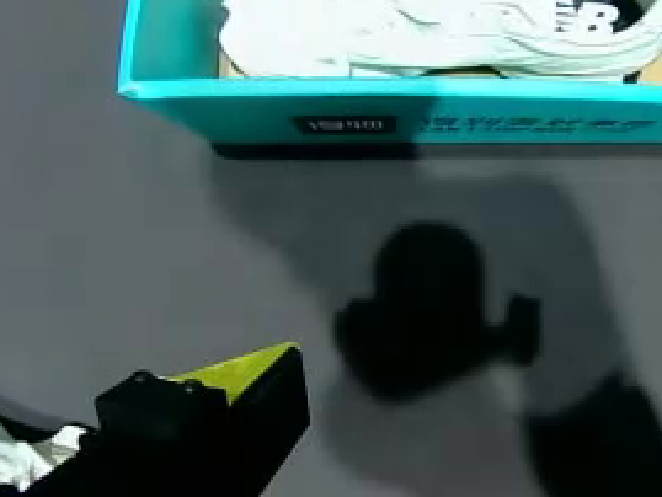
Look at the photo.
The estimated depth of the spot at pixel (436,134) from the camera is 310 mm.
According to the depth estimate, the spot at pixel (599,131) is 283 mm from the camera.
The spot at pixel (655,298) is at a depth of 336 mm.
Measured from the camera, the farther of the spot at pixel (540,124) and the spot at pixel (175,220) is the spot at pixel (175,220).
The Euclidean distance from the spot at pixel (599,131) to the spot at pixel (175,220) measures 296 mm.
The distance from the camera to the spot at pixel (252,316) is 369 mm.
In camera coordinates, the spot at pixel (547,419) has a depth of 349 mm.
